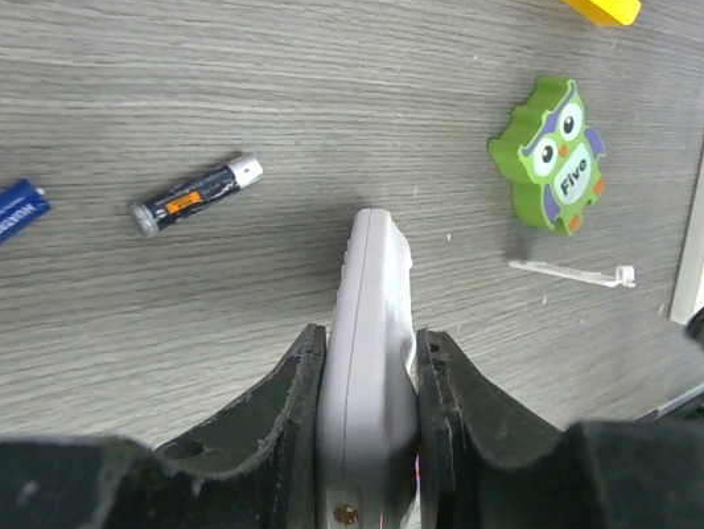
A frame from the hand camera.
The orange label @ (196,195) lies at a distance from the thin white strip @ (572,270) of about 21.9 centimetres.
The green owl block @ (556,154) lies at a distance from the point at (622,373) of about 22.2 centimetres.
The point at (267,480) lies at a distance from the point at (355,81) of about 17.3 centimetres.
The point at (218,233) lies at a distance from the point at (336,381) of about 9.7 centimetres.
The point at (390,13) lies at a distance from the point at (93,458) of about 20.7 centimetres.
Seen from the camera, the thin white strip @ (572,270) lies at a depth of 31.2 centimetres.
